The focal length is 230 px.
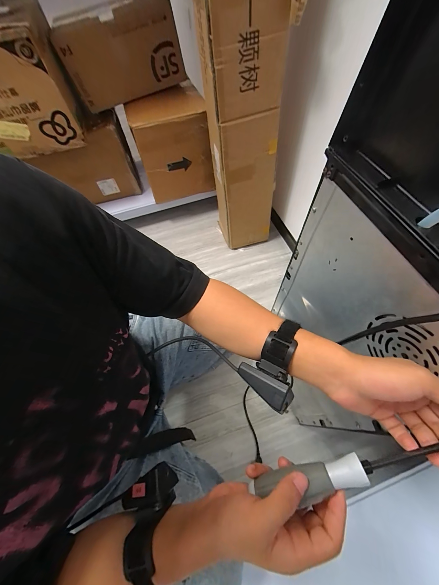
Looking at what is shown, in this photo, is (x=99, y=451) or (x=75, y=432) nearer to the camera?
(x=75, y=432)

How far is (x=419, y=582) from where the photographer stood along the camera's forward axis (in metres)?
0.51

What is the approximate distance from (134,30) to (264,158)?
0.63 m

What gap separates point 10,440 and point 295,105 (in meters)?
1.40

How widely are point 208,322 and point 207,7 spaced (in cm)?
66.3

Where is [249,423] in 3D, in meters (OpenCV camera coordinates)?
(0.102, 0.445, 0.772)

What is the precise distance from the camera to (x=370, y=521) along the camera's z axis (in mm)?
612

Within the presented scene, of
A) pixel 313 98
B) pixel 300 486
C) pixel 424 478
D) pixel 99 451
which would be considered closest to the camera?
pixel 300 486

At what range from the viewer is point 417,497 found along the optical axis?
1.990 feet

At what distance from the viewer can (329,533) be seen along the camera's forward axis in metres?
0.20

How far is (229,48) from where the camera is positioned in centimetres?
55.1

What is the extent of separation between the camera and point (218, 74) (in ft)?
1.90

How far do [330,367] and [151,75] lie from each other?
117.6 centimetres

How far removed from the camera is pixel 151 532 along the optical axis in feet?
0.78

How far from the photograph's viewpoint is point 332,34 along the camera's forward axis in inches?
25.34

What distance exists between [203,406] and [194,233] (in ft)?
2.75

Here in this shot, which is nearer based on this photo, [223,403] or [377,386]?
[377,386]

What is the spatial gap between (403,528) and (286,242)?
1.02 m

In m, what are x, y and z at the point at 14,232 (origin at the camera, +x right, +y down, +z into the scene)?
(-0.167, -0.049, 0.186)

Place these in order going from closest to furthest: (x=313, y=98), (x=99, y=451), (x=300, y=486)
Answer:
(x=300, y=486)
(x=99, y=451)
(x=313, y=98)

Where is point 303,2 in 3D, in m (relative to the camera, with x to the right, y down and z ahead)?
(0.182, -0.626, 0.490)

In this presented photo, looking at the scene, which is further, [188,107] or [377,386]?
[188,107]

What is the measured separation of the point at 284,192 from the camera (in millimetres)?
1651
